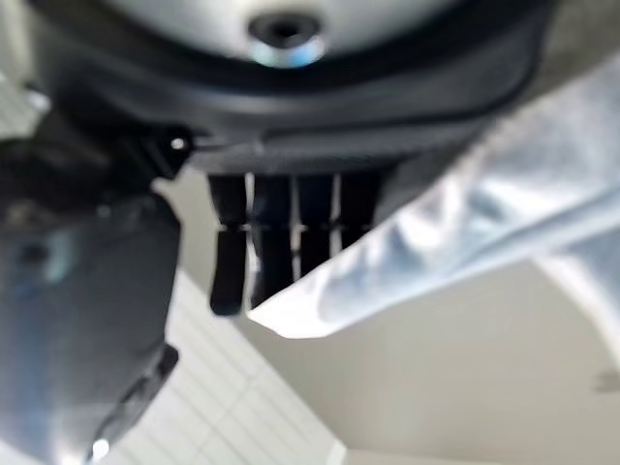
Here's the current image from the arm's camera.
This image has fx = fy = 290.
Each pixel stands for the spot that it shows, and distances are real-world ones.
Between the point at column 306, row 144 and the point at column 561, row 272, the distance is 0.09 m.
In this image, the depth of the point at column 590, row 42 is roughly 0.07 m.
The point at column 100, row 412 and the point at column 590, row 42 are 0.15 m apart.
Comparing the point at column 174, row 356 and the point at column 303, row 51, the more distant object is the point at column 174, row 356.
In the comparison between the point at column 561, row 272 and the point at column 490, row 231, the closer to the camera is the point at column 490, row 231.
